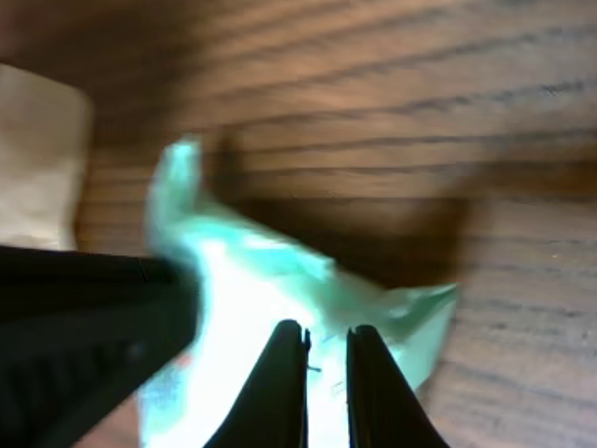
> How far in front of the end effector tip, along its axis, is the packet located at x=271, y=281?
~3.4 cm
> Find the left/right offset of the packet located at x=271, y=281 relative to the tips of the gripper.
left by 1.8 cm
